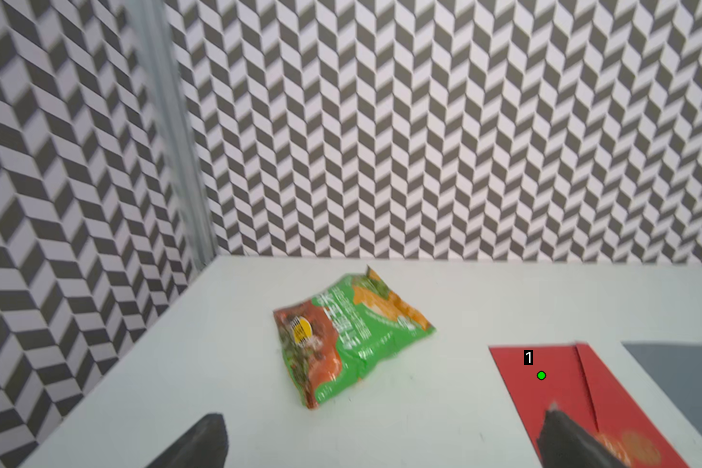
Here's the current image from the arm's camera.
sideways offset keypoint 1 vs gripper Right: 17.2 cm.
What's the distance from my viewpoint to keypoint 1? 32.1 cm.
